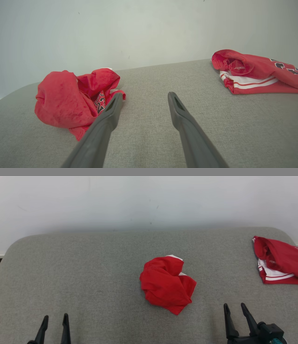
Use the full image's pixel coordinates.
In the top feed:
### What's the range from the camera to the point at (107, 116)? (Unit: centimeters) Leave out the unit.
8

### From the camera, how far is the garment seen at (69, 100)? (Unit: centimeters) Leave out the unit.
18

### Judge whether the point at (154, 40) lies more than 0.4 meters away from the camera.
Yes.

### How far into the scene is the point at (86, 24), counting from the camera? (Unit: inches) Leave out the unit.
22

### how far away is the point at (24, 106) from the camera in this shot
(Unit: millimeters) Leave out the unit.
329

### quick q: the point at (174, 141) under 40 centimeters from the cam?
Yes.

